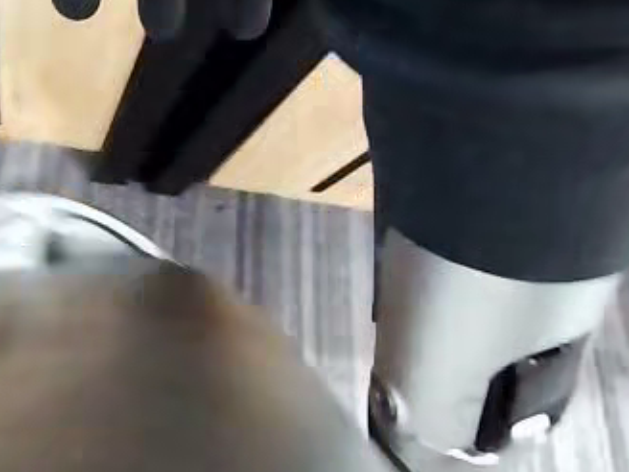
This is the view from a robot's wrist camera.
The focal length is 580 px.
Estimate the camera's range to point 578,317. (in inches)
Roughly 3.8 inches
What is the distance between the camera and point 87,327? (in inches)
Roughly 5.5 inches
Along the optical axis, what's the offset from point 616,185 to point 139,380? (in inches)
Roughly 1.7 inches
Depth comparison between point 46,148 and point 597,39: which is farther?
Point 46,148
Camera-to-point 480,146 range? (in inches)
Roughly 3.0 inches
